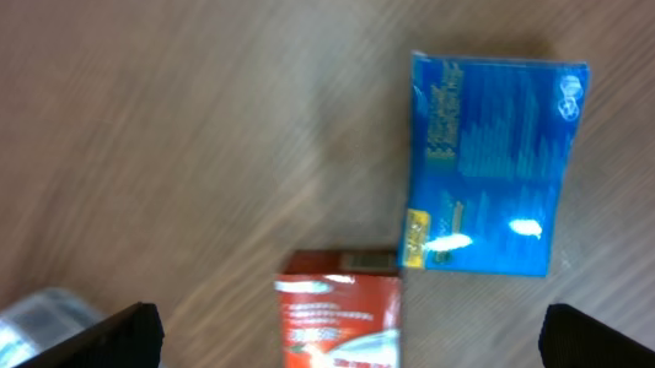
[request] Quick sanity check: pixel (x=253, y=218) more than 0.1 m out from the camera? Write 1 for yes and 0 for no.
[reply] 1
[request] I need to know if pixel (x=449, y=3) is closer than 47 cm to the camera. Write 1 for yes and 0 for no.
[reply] 1
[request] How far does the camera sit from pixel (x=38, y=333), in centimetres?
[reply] It's about 25.9 cm away.
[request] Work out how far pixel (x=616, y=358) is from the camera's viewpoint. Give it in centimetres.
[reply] Estimated at 6.7 cm.
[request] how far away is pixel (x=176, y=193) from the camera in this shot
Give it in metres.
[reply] About 0.265 m.
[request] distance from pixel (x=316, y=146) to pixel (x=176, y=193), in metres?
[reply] Looks like 0.099 m.
